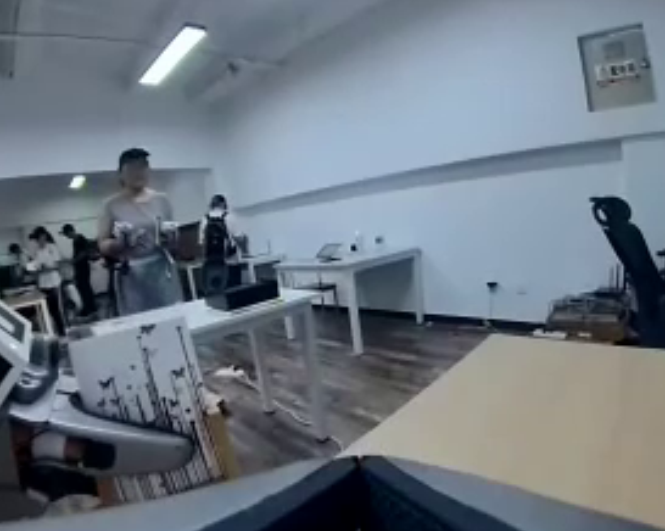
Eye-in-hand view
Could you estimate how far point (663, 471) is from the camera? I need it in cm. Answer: 28.4 centimetres
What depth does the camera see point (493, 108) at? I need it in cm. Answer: 248.5 centimetres
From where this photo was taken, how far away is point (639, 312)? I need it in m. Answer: 1.496 metres
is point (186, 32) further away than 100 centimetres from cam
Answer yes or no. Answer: yes
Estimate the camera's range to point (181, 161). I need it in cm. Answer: 482.8 centimetres
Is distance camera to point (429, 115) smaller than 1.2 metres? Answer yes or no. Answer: no
